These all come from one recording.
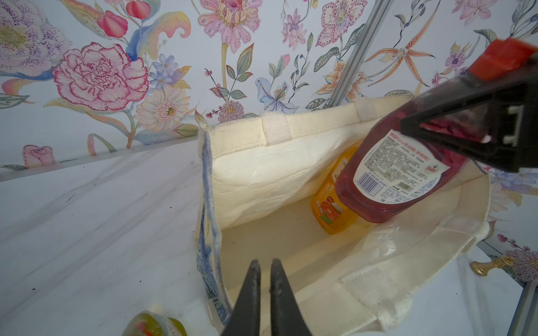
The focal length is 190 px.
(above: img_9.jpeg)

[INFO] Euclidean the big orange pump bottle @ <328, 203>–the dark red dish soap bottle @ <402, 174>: 21.1 cm
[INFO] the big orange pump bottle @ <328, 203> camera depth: 39.8 cm
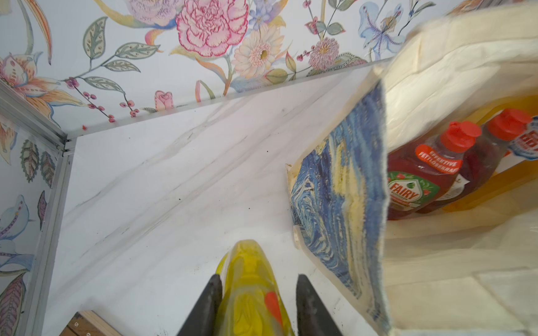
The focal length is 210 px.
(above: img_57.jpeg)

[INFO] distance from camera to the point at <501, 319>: 12.3 cm
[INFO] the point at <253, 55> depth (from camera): 51.2 cm
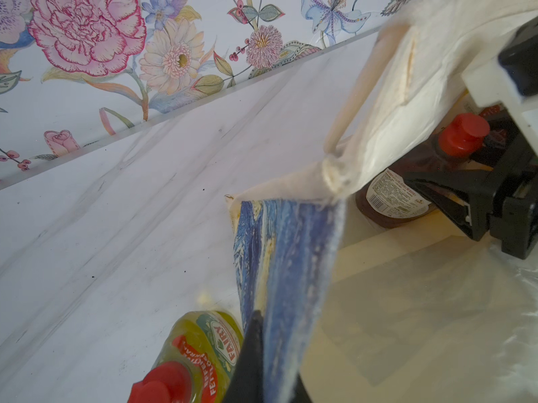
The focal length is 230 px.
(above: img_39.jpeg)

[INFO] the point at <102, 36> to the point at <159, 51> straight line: 8.1 cm
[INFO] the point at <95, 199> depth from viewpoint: 39.3 cm
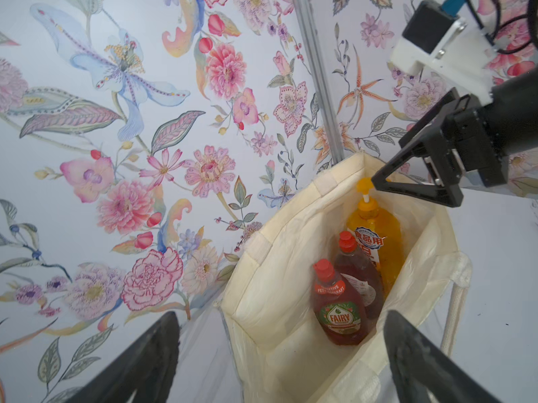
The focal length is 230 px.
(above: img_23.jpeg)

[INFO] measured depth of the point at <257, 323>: 33.1 cm
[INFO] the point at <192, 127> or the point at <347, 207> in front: the point at <347, 207>
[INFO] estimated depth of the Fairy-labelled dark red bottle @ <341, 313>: 39.9 cm
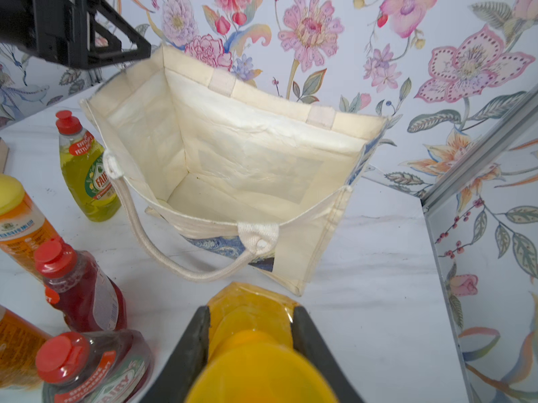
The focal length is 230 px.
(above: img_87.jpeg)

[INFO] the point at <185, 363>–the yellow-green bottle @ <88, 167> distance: 41.8 cm
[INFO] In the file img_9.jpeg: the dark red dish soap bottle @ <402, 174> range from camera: 19.9 cm
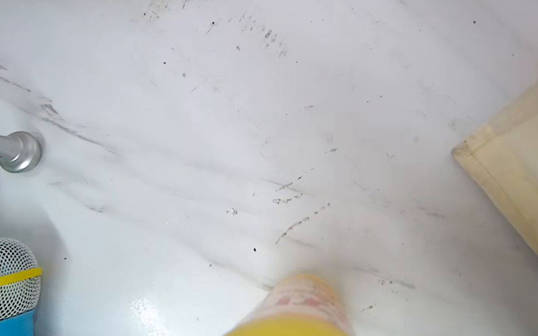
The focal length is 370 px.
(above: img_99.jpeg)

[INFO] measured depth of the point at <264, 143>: 29.4 cm
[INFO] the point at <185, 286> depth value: 28.0 cm
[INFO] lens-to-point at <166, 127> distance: 30.7 cm
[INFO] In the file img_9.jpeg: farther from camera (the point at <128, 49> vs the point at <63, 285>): the point at <128, 49>
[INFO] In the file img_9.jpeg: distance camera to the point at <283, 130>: 21.1 cm
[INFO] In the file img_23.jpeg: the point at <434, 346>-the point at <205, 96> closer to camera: the point at <434, 346>
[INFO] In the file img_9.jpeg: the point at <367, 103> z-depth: 28.0 cm
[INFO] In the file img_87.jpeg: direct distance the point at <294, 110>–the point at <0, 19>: 29.5 cm
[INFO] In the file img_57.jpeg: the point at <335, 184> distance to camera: 18.3 cm
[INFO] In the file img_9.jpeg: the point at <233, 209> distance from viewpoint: 25.1 cm
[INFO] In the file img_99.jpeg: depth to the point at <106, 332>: 28.1 cm
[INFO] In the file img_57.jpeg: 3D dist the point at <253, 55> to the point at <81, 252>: 52.5 cm
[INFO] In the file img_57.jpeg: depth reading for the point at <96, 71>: 42.4 cm
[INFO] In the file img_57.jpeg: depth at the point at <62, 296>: 32.8 cm
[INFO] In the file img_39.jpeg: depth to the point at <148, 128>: 44.4 cm
